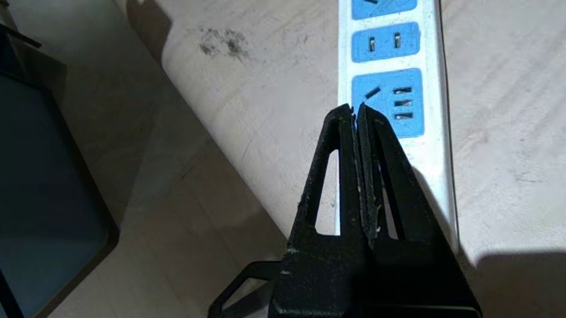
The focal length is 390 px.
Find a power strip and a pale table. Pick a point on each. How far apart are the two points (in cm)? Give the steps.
Power strip: at (393, 64), depth ~ 18.8 cm
Pale table: at (536, 112), depth ~ 18.4 cm
Difference across the image ~ 7.1 cm
Depth difference = 18.8 - 18.4 = 0.4 cm
Distance = sqrt(difference across the image**2 + depth difference**2) = sqrt(7.1**2 + 0.4**2) = 7.1 cm
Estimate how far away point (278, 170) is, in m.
0.226
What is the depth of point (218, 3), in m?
0.295
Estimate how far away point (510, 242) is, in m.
0.169
